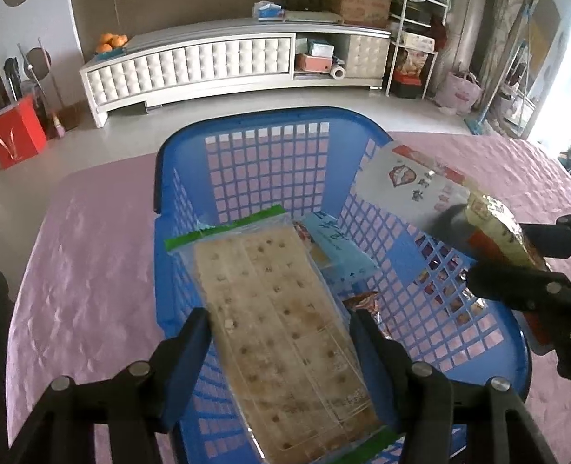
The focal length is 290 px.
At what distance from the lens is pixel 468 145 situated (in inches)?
18.03

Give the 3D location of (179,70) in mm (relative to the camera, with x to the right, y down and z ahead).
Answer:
(-533, -822, 1208)

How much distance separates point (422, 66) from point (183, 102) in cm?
145.4

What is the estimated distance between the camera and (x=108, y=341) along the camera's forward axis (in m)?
0.215

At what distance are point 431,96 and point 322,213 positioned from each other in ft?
6.087

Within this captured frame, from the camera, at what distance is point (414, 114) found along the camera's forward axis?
4.767 ft

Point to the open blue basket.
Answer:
(182, 187)

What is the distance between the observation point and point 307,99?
1.442 metres

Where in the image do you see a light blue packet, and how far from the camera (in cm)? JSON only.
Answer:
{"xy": [340, 247], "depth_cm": 24.7}

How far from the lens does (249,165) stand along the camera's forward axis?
0.811 feet

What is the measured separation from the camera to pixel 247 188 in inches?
10.34

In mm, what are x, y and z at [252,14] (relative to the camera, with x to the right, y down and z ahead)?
(-182, -1283, 1308)

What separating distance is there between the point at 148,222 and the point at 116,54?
4.409 feet

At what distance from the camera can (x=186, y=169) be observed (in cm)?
21.0

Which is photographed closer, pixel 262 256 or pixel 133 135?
pixel 262 256

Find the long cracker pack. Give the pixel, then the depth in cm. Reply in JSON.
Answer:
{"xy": [284, 331], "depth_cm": 10.9}

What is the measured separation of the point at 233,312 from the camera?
112 mm

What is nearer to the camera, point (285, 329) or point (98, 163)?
point (285, 329)

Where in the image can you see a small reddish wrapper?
[365,303]

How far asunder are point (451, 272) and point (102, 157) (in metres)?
1.407

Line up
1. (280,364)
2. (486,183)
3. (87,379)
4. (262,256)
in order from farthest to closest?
(486,183), (87,379), (262,256), (280,364)
